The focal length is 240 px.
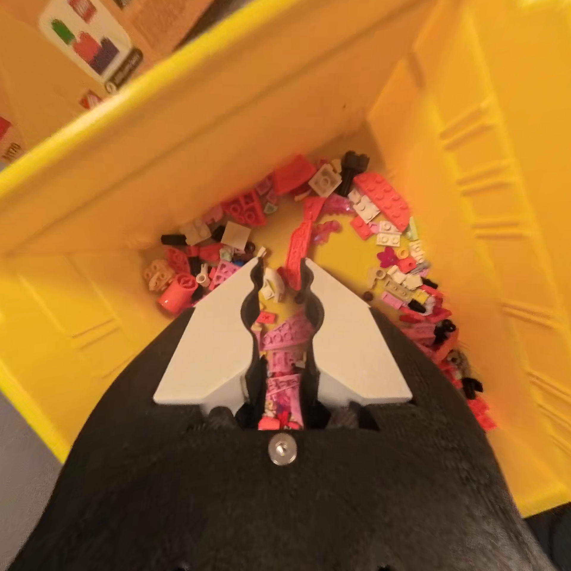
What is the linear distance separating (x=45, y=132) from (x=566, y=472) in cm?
36.7

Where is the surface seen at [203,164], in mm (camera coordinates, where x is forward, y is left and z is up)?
(113, 38, 57)

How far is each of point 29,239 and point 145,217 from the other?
48mm

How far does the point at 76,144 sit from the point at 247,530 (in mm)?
104

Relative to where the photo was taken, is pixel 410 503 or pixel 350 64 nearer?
pixel 410 503

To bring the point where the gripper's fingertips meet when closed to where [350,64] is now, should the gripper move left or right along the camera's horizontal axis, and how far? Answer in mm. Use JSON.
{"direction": "right", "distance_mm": 26}

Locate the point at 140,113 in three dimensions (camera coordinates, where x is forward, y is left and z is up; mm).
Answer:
(72, 44, 52)

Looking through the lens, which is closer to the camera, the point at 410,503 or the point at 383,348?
the point at 410,503

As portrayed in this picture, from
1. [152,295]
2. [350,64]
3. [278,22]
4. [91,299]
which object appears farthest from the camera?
[152,295]

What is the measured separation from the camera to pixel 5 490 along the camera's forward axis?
0.219m

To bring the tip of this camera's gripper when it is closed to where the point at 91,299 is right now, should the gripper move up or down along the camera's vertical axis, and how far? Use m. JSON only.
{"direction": "down", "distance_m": 0.023}

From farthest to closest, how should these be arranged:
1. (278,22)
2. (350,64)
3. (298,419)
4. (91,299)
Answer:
(298,419) → (91,299) → (350,64) → (278,22)

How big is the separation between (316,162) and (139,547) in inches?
7.12

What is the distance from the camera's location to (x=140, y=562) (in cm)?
3.7

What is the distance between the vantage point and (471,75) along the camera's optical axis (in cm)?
9.0

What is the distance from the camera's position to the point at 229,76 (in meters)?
0.075

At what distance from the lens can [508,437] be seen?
0.607ft

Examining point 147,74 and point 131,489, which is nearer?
point 131,489

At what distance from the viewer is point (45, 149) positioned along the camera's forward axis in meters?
0.070

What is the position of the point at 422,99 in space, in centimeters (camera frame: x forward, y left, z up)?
(11.3, -6.5, 8.8)

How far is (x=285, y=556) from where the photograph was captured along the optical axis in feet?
0.123

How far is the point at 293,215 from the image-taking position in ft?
0.553

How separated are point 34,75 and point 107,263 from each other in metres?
0.094

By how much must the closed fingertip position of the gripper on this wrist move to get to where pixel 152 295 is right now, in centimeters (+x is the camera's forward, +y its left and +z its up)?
(1.4, 9.2, -2.2)

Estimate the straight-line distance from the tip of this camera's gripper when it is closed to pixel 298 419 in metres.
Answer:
0.130

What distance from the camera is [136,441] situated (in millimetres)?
54

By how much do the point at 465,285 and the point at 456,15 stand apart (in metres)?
0.126
